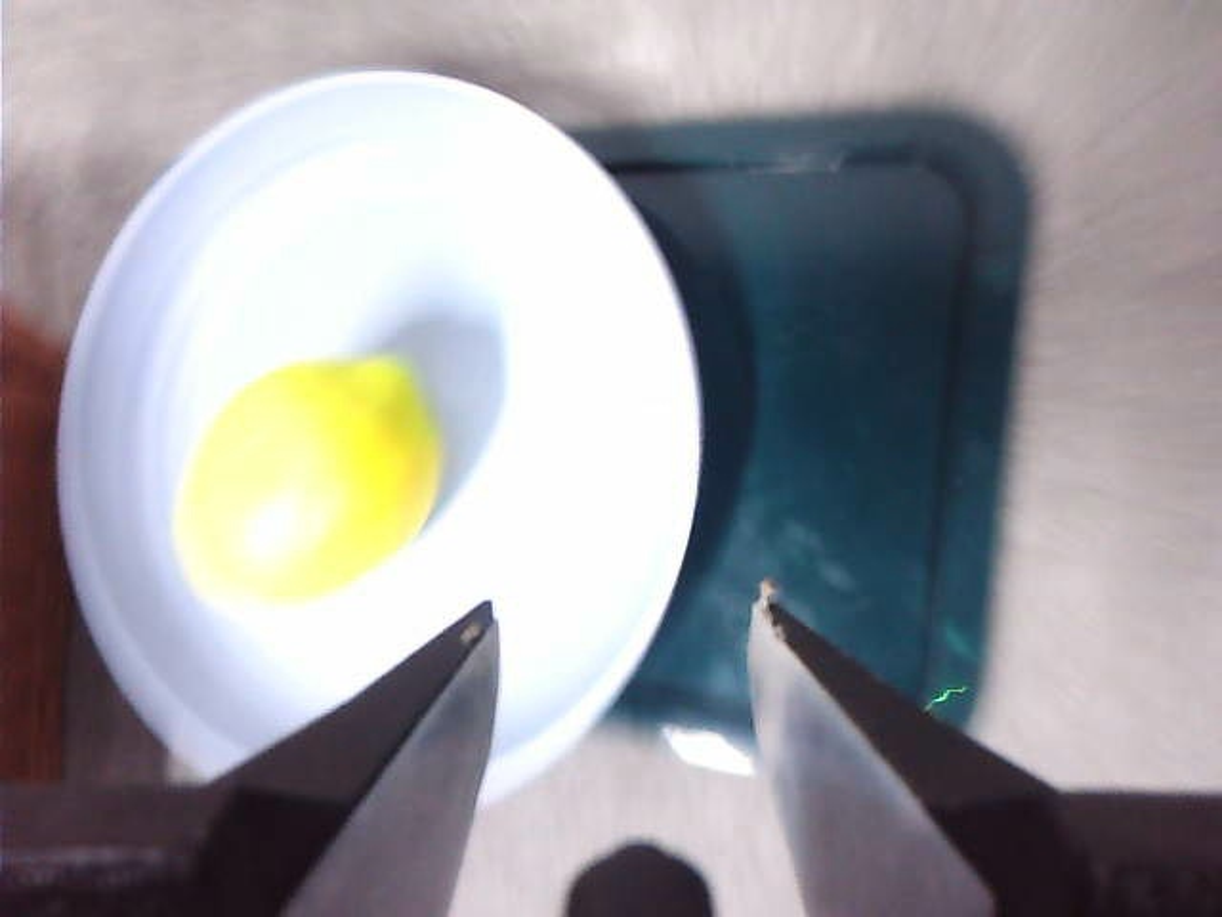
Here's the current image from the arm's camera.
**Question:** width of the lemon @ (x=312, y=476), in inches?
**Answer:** 2.4 in

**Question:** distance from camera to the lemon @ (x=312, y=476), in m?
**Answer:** 0.198 m

